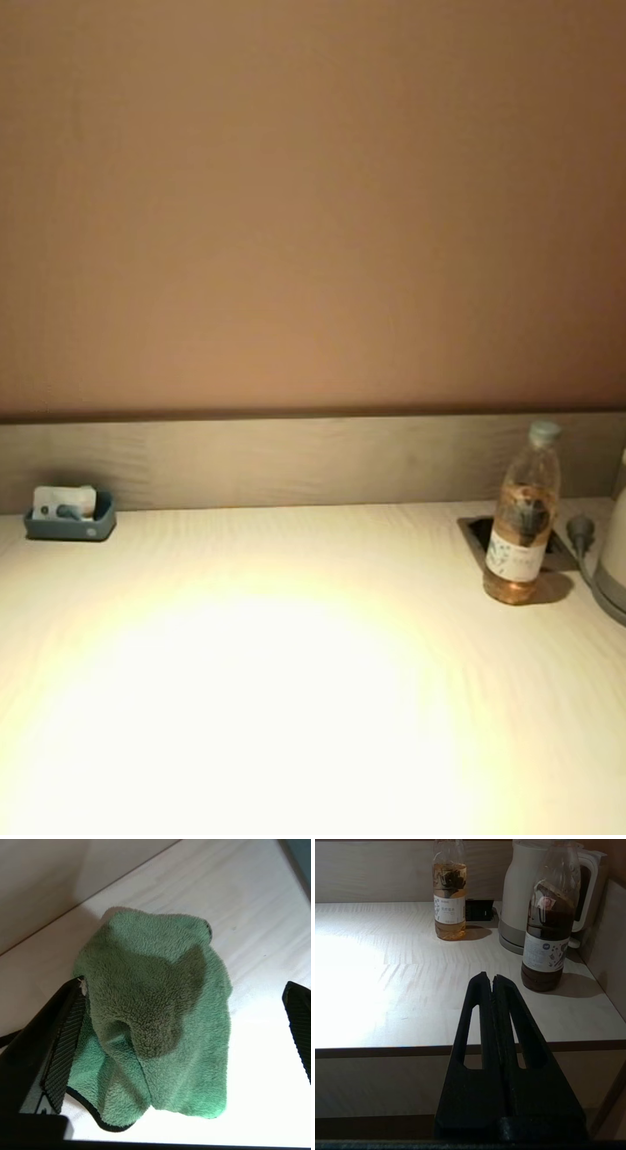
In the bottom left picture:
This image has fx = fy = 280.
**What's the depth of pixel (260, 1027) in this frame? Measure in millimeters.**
266 millimeters

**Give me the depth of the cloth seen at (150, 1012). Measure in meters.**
0.171 meters

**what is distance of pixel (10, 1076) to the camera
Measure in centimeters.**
7.3 centimeters

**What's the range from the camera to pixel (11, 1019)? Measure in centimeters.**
22.9 centimeters

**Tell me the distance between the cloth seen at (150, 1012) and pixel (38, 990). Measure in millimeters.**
111 millimeters

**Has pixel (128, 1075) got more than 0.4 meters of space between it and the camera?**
no

